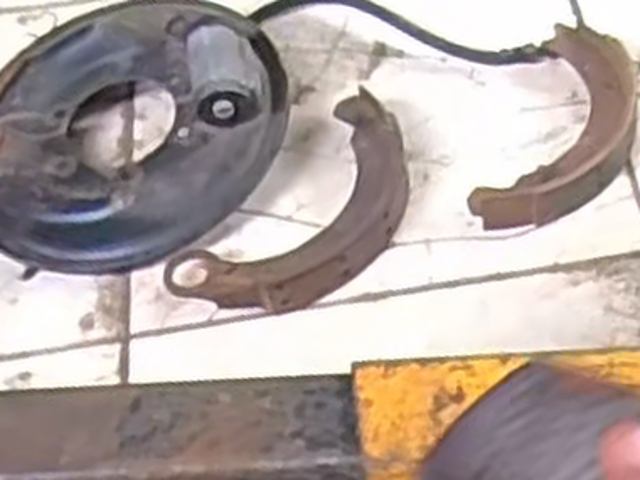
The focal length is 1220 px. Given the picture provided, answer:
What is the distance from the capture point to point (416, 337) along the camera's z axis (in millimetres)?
897

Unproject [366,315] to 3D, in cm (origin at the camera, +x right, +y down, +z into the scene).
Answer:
(3.5, 5.7, 91.3)

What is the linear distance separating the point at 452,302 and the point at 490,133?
166 mm

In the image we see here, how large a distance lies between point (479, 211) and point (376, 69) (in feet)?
0.646

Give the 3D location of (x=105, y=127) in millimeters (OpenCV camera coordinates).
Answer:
(-175, -93, 1059)

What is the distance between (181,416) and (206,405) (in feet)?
0.049

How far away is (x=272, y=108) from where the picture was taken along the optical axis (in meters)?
1.002

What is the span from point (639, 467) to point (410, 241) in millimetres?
689

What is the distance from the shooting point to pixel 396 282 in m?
0.927

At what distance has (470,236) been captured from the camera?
3.089 ft

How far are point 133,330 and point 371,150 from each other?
23.0 centimetres

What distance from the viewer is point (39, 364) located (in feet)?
3.068

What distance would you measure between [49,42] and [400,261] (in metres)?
0.367

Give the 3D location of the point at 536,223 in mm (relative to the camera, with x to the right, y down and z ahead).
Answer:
(167, -13, 933)

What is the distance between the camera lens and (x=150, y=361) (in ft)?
3.010

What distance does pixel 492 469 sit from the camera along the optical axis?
0.881 ft

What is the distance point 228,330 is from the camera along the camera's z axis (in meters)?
0.912

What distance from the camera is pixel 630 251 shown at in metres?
0.908
